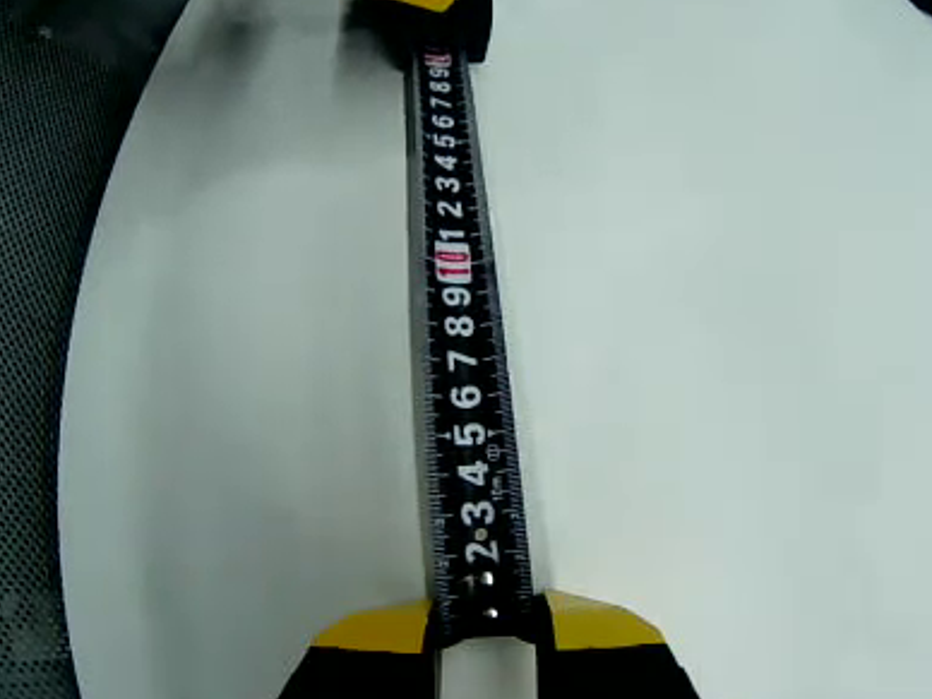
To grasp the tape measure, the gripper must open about 2.2 centimeters.
